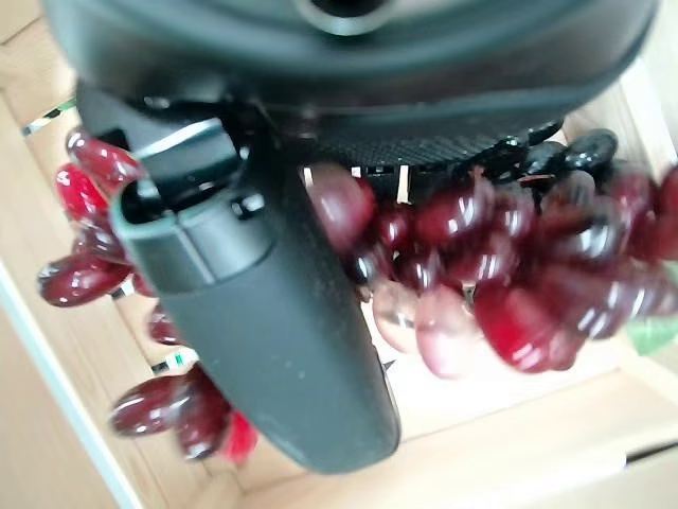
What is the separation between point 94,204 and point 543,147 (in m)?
0.163

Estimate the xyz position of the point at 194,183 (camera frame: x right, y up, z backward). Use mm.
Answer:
(-24, 14, -55)

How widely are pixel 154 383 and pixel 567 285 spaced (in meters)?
0.130

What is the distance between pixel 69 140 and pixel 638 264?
0.617ft

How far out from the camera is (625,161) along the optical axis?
0.376ft

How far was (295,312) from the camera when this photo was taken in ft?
0.202

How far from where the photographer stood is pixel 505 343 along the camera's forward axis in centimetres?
9.8

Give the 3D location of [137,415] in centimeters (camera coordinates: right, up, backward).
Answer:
(-6.0, -4.5, -9.7)

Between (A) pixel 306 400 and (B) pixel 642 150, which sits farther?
(B) pixel 642 150

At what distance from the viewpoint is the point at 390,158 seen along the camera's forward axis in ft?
0.242

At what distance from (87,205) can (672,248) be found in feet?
0.661

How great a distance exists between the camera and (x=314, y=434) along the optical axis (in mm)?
76

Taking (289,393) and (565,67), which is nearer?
(565,67)

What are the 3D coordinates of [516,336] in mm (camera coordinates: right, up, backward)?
(54, -21, -96)

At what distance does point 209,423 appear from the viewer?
91 millimetres

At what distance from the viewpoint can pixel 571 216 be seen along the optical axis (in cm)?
9.9

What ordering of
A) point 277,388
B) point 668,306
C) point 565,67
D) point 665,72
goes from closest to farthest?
point 565,67, point 277,388, point 668,306, point 665,72

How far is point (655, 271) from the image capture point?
0.096m

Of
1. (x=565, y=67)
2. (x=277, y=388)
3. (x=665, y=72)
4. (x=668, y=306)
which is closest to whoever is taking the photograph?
(x=565, y=67)

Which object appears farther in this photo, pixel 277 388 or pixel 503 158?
pixel 503 158

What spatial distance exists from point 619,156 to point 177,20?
164 mm

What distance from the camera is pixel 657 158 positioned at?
122 millimetres

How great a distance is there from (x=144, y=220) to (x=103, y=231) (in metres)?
0.066
